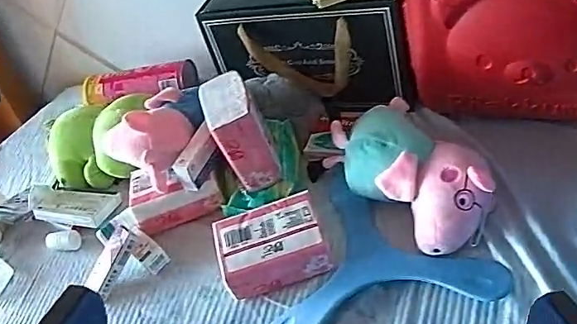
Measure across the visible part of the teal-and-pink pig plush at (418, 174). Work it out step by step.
True size ~ 18.4 cm
Endpoints: (357, 121), (480, 229)
Size in pixels = sqrt((480 - 357)**2 + (229 - 121)**2) = 164 px
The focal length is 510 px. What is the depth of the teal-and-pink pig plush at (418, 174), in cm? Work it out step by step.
Distance = focal length * true size / size in pixels = 510 * 18.4 / 164 = 57.2 cm
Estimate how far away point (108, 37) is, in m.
0.91
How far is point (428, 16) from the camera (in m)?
0.57
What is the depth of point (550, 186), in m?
0.56
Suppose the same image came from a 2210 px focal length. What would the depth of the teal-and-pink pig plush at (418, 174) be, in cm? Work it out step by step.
Distance = focal length * true size / size in pixels = 2210 * 18.4 / 164 = 248.0 cm
